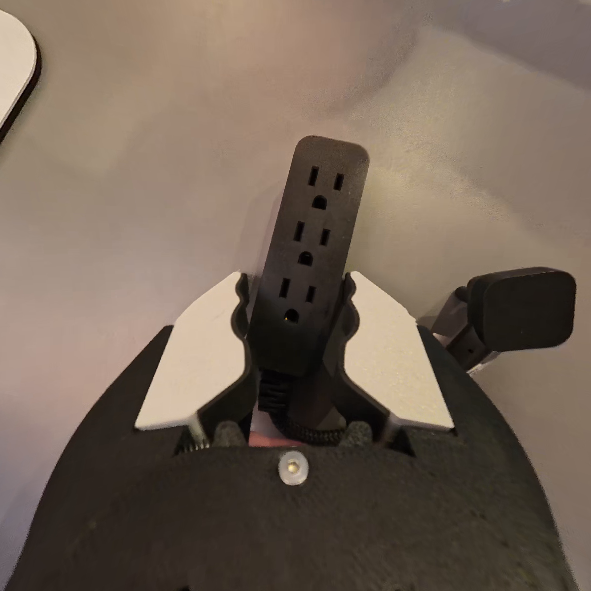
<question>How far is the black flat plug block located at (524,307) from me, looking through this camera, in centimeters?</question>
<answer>It's about 10.3 cm away.</answer>
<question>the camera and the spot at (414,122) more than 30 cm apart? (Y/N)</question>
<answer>N</answer>
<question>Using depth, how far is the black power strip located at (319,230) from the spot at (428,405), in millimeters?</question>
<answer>Straight line: 87 mm.</answer>
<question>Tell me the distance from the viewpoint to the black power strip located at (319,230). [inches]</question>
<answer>Looks like 4.8 in.</answer>
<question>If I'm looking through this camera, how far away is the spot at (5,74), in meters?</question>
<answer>Roughly 0.146 m from the viewpoint.</answer>
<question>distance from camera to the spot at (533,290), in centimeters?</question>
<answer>10.2 cm or so.</answer>
